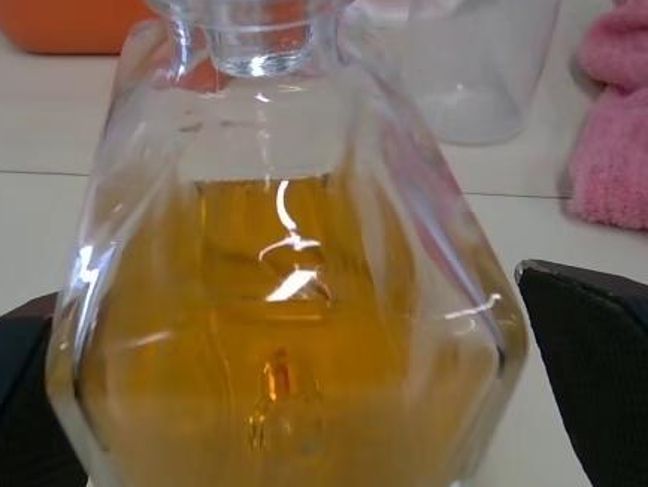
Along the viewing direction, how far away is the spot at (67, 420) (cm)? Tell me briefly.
In this image, the depth of the spot at (67, 420) is roughly 6.8 cm.
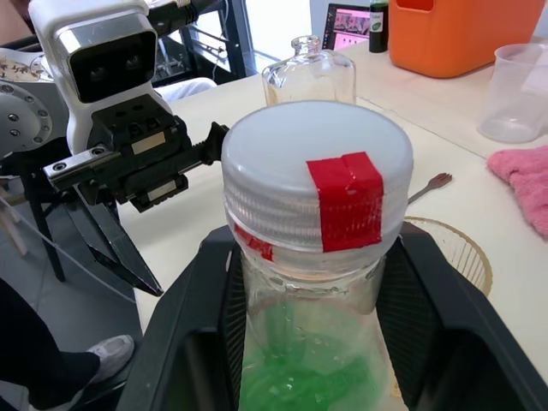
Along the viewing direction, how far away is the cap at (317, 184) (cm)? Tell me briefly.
In this image, the depth of the cap at (317, 184) is roughly 5.5 cm.
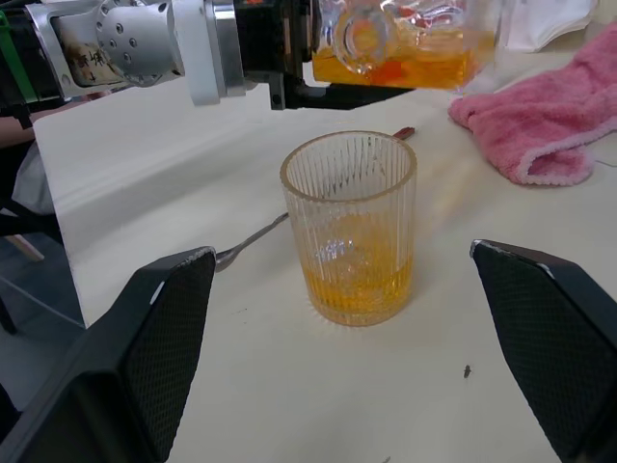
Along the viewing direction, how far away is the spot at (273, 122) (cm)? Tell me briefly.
In this image, the depth of the spot at (273, 122) is roughly 44.8 cm.
